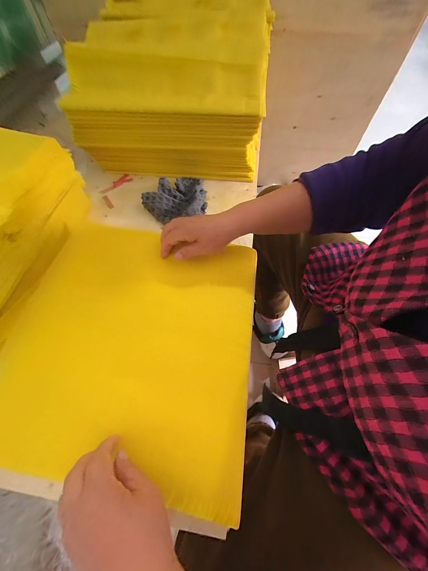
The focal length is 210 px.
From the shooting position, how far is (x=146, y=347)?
31.5 centimetres

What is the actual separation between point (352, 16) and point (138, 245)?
2.651ft

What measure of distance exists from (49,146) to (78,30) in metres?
0.604

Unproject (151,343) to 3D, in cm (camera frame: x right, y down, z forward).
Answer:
(-9.4, 8.6, 31.7)

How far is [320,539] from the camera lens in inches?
9.31

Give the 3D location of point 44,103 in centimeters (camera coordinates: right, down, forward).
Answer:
(-56.6, -60.9, 70.0)

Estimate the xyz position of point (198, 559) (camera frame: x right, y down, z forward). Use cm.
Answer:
(-1.6, 28.1, 22.0)

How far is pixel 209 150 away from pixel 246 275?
10.99 inches

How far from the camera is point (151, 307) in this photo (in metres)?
0.335

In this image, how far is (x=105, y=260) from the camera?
363 mm

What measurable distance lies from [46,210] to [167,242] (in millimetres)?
219

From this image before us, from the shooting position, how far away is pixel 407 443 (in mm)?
146

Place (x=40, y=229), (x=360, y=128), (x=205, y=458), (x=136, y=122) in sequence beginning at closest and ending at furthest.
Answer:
(x=205, y=458), (x=40, y=229), (x=136, y=122), (x=360, y=128)

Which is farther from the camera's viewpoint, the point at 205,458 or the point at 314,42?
the point at 314,42

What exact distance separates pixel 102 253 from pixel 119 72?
0.365 metres

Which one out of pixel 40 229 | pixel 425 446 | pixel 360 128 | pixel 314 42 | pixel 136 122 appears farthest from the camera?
pixel 360 128

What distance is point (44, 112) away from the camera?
2.333 feet

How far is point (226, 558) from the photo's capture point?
0.732 feet

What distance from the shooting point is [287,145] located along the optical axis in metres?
0.798

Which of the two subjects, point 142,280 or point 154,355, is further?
point 142,280

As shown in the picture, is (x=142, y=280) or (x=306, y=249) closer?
(x=142, y=280)

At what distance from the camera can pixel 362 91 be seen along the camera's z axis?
0.649m

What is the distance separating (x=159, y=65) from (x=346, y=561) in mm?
744
